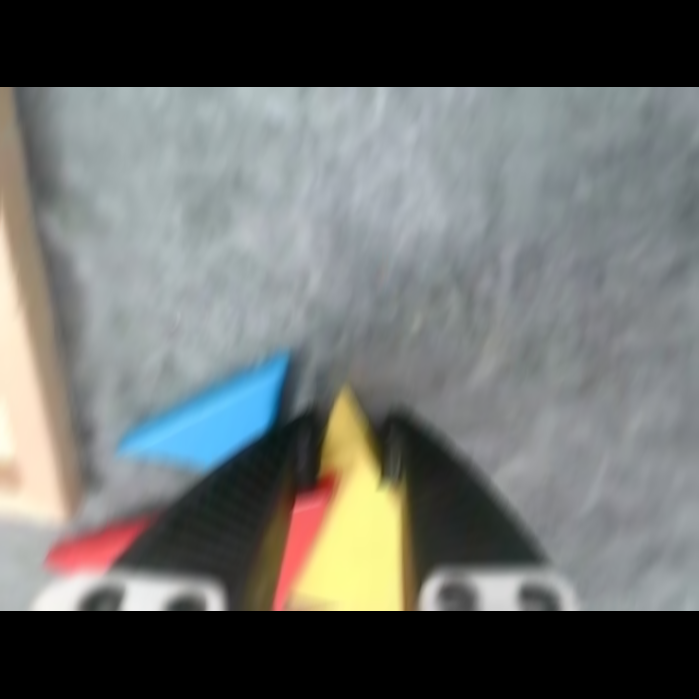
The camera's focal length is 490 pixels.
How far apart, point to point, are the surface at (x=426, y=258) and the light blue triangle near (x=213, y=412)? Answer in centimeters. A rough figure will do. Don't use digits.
Six centimetres.

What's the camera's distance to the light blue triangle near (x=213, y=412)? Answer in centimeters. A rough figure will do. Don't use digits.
Eleven centimetres.

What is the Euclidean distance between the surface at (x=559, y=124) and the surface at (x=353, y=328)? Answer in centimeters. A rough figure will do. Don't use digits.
Five centimetres.

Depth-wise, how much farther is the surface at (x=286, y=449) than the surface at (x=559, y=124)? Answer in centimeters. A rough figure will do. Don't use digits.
Two centimetres.

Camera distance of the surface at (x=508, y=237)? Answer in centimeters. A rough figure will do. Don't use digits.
Ten centimetres.

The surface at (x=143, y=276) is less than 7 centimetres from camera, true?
No.

